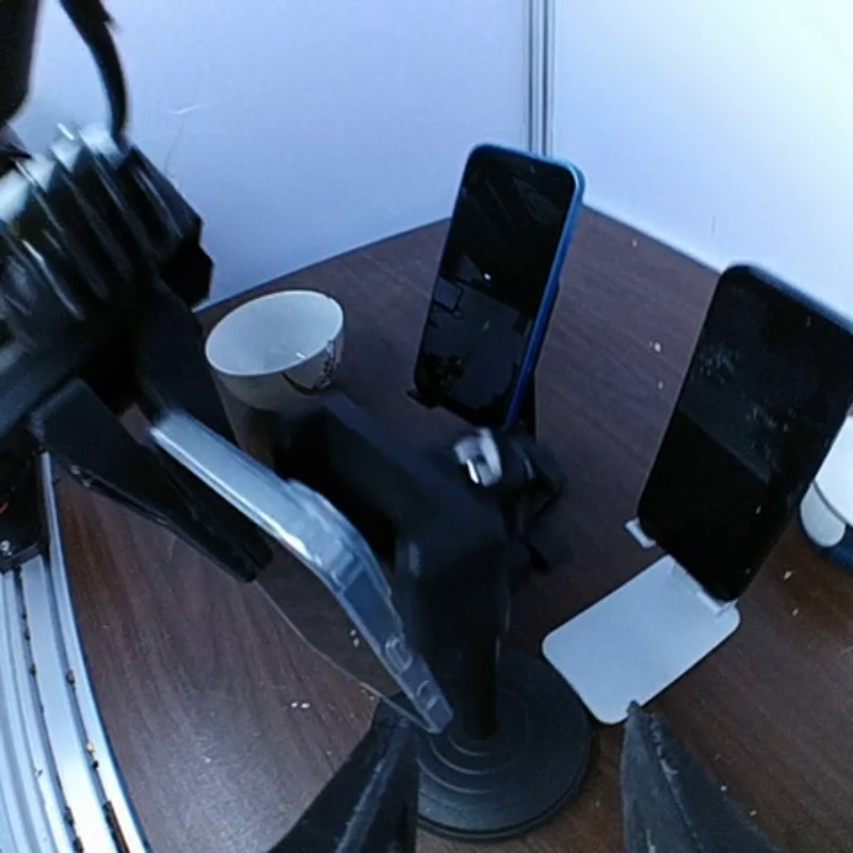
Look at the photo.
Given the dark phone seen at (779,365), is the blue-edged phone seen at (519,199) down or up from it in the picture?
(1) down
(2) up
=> (2)
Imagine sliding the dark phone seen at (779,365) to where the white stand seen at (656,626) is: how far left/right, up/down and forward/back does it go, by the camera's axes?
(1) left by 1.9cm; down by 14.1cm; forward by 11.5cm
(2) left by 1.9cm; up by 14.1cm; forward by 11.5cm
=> (1)
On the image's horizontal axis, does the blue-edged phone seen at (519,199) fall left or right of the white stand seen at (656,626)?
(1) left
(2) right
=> (1)
